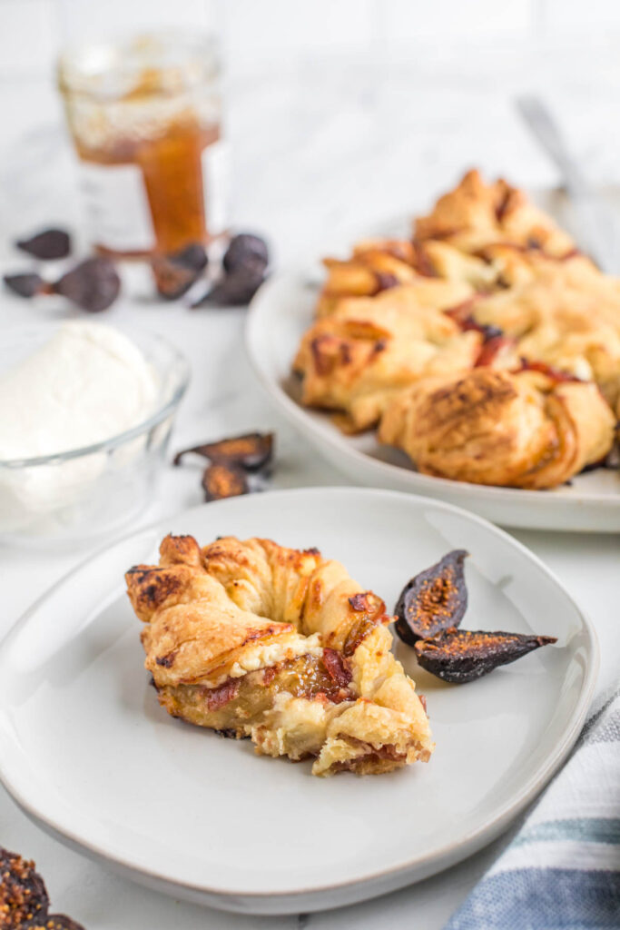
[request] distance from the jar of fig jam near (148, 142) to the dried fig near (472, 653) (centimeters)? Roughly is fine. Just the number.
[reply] 38
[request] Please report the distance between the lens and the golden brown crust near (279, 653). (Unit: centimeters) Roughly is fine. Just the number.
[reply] 41
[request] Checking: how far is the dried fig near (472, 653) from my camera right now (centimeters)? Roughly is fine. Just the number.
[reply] 42
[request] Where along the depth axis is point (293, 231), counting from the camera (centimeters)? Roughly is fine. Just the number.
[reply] 82
